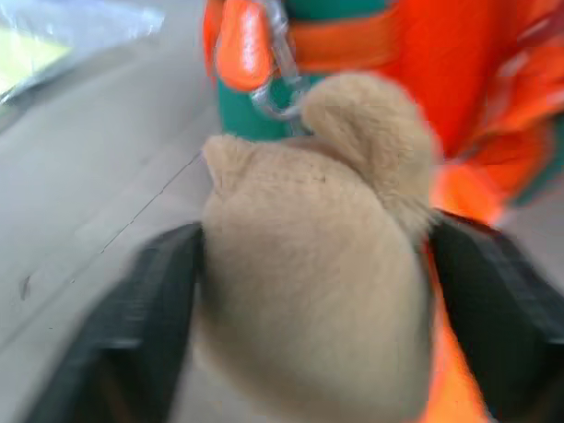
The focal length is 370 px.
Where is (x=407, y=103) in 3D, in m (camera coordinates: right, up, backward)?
(0.029, 0.025, -0.082)

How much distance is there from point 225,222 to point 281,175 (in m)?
0.018

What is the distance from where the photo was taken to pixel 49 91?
296 mm

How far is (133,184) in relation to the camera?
24.1 centimetres

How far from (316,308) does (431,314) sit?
3.1 cm

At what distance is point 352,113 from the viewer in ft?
0.265

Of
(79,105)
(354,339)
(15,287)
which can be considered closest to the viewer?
(354,339)

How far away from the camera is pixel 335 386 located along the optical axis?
0.076 m

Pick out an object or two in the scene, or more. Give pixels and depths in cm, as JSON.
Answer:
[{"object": "plush toy", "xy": [309, 264], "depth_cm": 7.7}]

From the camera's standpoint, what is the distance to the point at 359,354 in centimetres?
7.5

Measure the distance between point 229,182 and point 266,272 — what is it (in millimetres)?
27

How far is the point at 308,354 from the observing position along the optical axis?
76mm

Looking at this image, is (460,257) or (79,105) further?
(79,105)

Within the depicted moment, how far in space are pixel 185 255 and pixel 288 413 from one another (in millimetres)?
42

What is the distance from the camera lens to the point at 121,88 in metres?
0.306

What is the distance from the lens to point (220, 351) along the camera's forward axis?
89 millimetres

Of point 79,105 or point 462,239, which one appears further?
point 79,105

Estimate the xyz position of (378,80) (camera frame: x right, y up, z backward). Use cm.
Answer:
(2.2, 3.0, -8.3)
